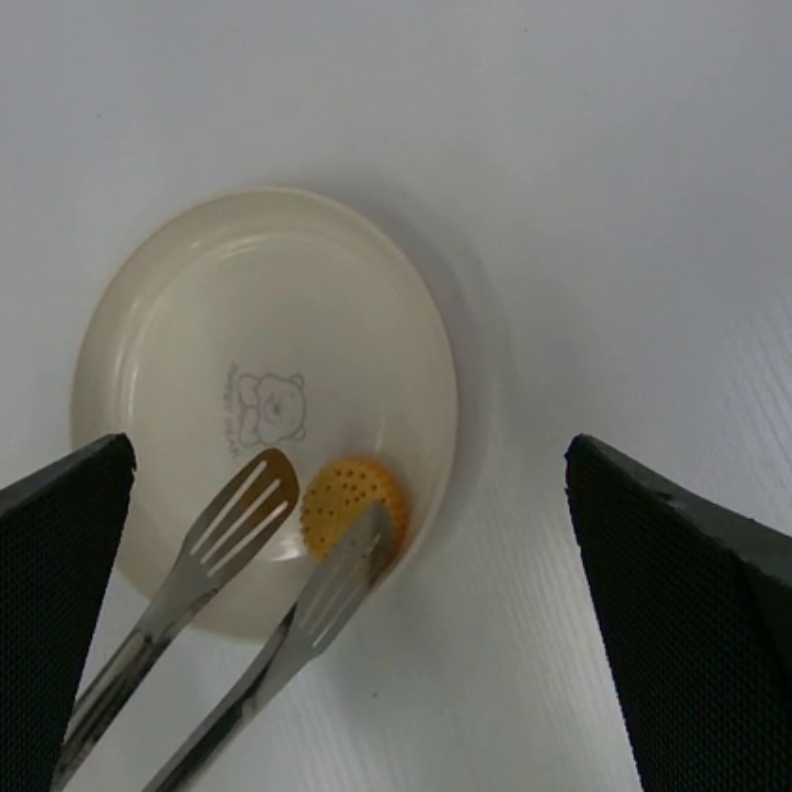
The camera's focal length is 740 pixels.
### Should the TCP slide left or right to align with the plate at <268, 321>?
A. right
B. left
B. left

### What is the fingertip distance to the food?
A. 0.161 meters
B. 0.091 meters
A. 0.161 meters

